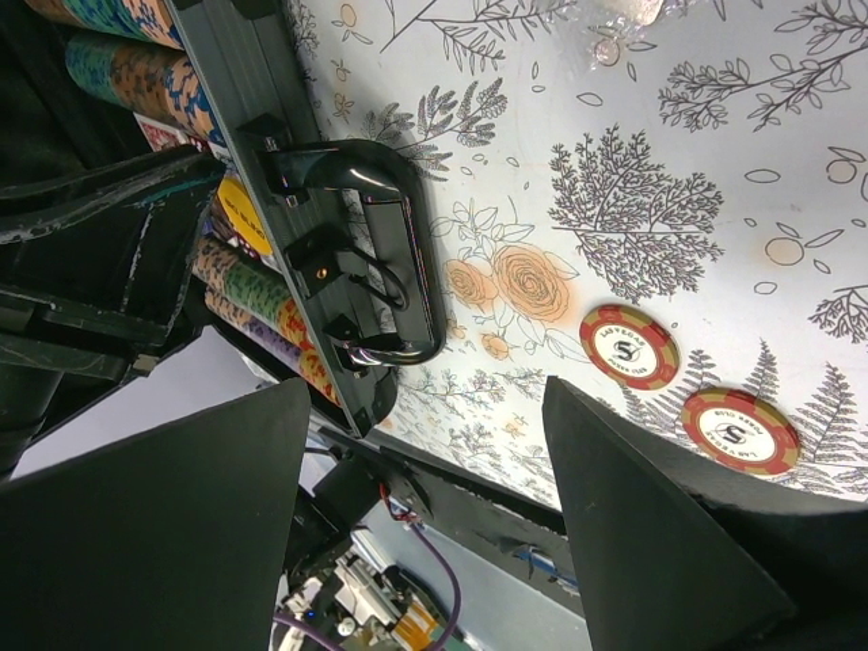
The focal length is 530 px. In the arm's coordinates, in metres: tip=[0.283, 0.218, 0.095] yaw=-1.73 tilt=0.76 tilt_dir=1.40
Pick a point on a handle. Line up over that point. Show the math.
Handle: pixel (362, 166)
Spot straight below the gripper: (587, 242)
Error right in the picture ≈ -0.091 m
Error up in the picture ≈ 0.002 m
Picture right, in the arm's axes = (cos(yaw), sin(yaw)) = (cos(-1.73), sin(-1.73)) = (-0.159, -0.987)
Picture up, in the arm's axes = (-sin(yaw), cos(yaw)) = (0.987, -0.159)
Move = error right * picture right + error up * picture up = -0.091 * (-0.159, -0.987) + 0.002 * (0.987, -0.159) = (0.016, 0.089) m
Goal = tip + move = (0.283, 0.218) + (0.016, 0.089) = (0.299, 0.307) m
Length of the move = sqrt(0.016^2 + 0.089^2) = 0.090 m
Lined up before moving (within 0.02 m)? 0.090 >= 0.02, so no
